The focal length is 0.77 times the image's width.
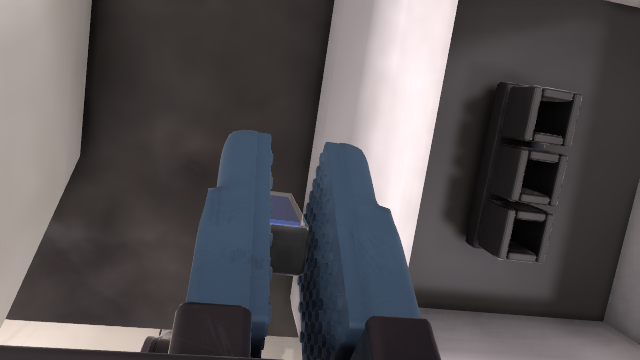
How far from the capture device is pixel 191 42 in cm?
30.6

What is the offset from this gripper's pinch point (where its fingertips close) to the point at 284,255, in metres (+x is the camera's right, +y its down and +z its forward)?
(0.000, 0.015, -0.009)

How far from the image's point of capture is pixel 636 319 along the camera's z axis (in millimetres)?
284

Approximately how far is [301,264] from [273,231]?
1.1 centimetres

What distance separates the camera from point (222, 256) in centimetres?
8.5

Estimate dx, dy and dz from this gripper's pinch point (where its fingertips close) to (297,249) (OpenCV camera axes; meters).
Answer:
(0.004, 0.014, -0.009)

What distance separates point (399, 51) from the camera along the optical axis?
193mm

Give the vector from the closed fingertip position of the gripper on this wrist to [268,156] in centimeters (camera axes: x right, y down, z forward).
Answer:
(-0.2, -0.9, -2.1)

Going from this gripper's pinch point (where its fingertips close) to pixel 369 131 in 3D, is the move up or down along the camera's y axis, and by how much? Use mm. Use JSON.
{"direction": "up", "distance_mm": 23}

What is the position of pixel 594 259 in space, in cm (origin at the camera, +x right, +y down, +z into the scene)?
(16.6, 4.8, 29.9)

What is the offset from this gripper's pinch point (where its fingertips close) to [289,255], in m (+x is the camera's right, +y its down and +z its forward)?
(0.002, 0.015, -0.009)

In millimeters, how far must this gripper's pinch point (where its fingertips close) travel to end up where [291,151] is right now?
198

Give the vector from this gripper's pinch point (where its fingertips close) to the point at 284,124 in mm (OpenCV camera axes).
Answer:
(-14, -40, 193)

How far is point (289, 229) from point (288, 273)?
0.037ft

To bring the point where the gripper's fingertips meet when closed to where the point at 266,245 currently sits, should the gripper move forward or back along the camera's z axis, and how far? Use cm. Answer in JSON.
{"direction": "back", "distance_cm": 4.1}

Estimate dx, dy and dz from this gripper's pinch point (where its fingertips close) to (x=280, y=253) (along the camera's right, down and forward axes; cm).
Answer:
(-0.1, 1.4, -1.0)

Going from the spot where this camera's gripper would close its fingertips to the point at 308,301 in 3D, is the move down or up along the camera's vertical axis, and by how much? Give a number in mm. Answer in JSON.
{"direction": "down", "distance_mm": 24}

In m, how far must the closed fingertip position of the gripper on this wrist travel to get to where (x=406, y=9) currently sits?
0.101

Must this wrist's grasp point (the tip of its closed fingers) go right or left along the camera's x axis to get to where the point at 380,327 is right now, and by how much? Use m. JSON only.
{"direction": "right", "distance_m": 0.019}
